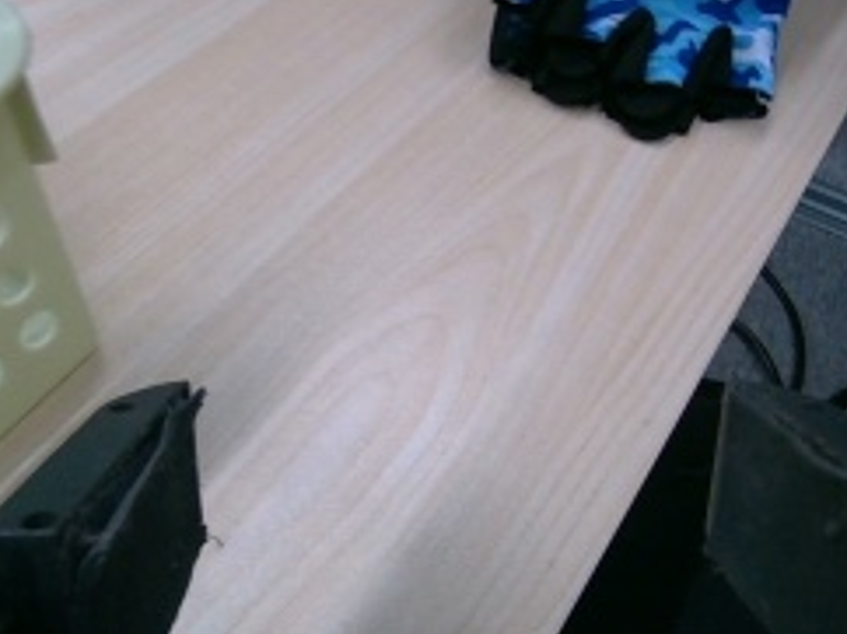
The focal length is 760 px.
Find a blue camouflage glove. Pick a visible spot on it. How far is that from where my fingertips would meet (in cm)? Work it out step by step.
Where the fingertips would meet: pixel (460, 422), depth ≈ 11.4 cm
Blue camouflage glove: pixel (635, 29), depth ≈ 23.1 cm
Ahead = object depth - fingertip depth = 23.1 - 11.4 = 11.7 cm
Right of the fingertips ≈ 6.4 cm
Down from the fingertips ≈ -11.2 cm
Total distance = √(ahead² + right² + down²) = √(11.7² + 6.4² + (-11.2)²) = 17.4 cm
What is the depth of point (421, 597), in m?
0.155
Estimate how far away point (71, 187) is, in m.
0.215
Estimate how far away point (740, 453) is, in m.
0.089
